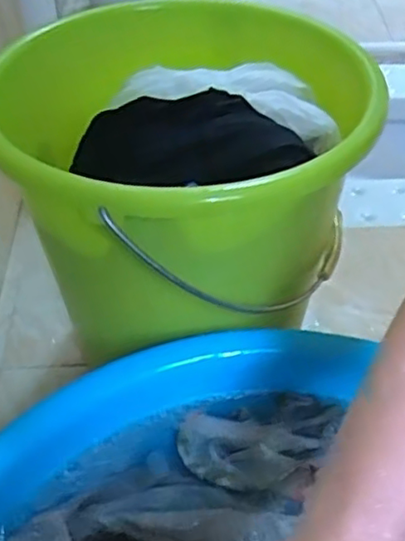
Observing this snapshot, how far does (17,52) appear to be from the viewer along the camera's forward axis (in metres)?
0.53

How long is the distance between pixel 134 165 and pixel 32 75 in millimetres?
155

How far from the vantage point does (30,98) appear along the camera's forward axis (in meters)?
0.56

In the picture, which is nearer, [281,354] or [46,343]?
[281,354]

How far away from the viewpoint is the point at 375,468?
0.28m

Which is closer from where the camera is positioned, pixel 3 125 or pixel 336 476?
pixel 336 476

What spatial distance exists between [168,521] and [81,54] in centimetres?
40.0

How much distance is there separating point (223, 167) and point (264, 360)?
0.15 m

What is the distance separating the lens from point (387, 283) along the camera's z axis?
76.6 cm

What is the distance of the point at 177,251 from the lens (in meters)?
0.44

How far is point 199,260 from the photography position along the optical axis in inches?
18.19

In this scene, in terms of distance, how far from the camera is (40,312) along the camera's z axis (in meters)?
0.74

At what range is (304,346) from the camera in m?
0.49

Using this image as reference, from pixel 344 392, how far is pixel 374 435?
21.8 cm

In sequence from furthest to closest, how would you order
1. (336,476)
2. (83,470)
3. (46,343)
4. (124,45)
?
1. (46,343)
2. (124,45)
3. (83,470)
4. (336,476)

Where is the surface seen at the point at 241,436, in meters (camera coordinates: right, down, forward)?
(0.029, 0.124, 0.477)

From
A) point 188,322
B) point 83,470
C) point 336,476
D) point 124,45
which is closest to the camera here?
point 336,476

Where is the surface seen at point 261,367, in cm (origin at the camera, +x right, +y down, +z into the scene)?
(4.6, 7.5, 49.5)

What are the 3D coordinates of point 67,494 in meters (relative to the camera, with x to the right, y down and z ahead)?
(-0.095, 0.159, 0.452)

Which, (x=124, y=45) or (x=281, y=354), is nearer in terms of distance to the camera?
(x=281, y=354)

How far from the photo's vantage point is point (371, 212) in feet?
2.87

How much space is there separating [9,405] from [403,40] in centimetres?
95.1
